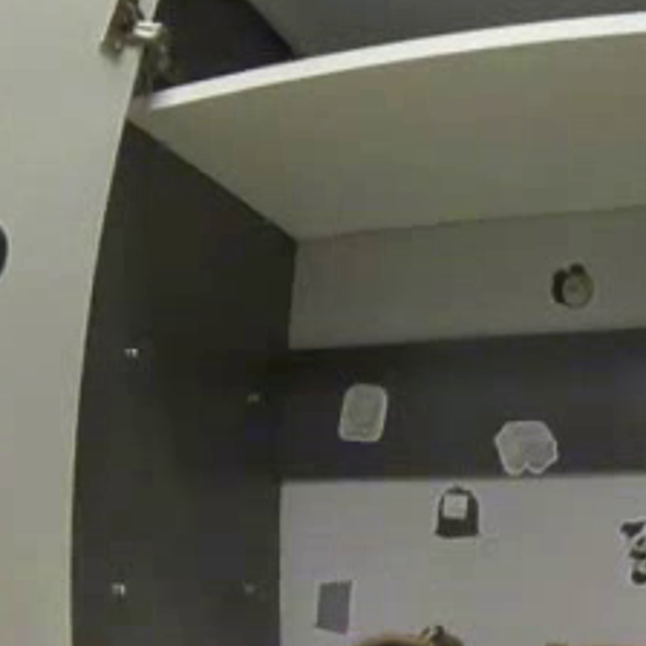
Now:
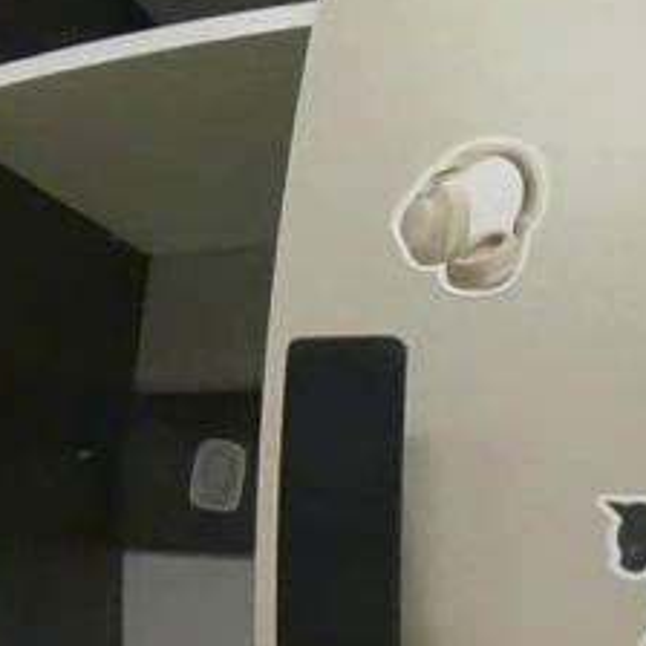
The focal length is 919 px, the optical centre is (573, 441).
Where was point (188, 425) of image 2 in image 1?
[337, 373]
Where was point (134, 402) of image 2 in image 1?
[289, 356]
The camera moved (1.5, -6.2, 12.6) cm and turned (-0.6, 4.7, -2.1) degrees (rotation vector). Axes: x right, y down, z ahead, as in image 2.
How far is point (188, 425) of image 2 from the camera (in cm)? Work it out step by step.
Same point in image 1: (337, 373)
Lens distortion: too large to triangulate
Depth by eye ≈ 60.8 cm
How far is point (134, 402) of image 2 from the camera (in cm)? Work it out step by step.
Same point in image 1: (289, 356)
Lens distortion: too large to triangulate
Depth by eye ≈ 61.3 cm
